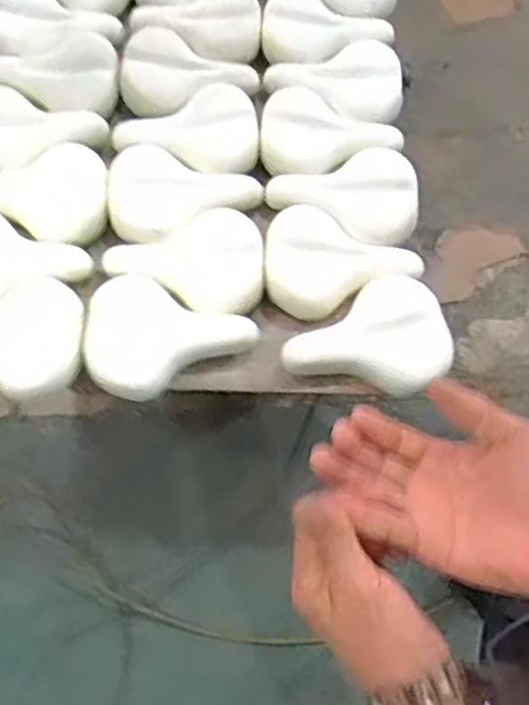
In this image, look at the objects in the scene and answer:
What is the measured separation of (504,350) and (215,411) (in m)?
0.735

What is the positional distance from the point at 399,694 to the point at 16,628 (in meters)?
1.131

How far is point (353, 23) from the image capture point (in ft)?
4.082

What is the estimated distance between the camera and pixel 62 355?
104.5 centimetres

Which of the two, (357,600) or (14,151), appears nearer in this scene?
(357,600)

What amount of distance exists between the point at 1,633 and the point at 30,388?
1.829 feet

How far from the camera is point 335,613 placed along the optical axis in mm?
368

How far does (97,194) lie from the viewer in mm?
1130

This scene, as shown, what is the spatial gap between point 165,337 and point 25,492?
620 mm

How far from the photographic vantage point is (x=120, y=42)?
1338 mm

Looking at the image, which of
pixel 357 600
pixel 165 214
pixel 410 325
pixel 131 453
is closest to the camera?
pixel 357 600

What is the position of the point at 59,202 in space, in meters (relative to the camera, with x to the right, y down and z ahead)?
(-0.353, -0.259, 1.109)

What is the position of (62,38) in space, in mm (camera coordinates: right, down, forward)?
(-377, -586, 1185)

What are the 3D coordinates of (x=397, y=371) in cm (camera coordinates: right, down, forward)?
(20.5, 2.9, 101.4)

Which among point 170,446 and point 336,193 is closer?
point 336,193

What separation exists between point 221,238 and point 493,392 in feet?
2.769

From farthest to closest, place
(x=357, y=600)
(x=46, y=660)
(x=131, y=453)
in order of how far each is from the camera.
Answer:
(x=131, y=453) > (x=46, y=660) > (x=357, y=600)

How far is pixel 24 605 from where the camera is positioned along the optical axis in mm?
1300

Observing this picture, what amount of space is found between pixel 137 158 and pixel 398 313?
1.791 ft

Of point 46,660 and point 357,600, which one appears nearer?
point 357,600

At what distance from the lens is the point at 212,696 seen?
1279mm

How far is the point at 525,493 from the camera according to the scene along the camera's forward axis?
39.0 centimetres

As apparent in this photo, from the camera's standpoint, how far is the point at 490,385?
62.53 inches
